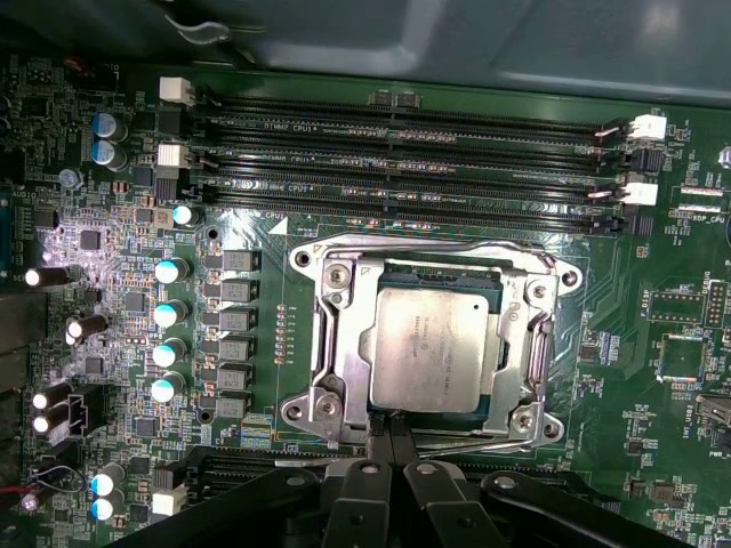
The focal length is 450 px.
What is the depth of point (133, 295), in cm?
16.1
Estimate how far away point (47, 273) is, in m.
0.153
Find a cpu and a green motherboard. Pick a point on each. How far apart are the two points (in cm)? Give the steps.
Cpu: at (441, 348), depth ≈ 15.6 cm
Green motherboard: at (103, 230), depth ≈ 16.0 cm
Offset across the image ≈ 12.7 cm
Depth offset = 16.0 − 15.6 = 0.4 cm
Distance = √(offset across the image² + depth offset²) = √(12.7² + 0.4²) = 12.7 cm
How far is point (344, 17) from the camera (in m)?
0.124
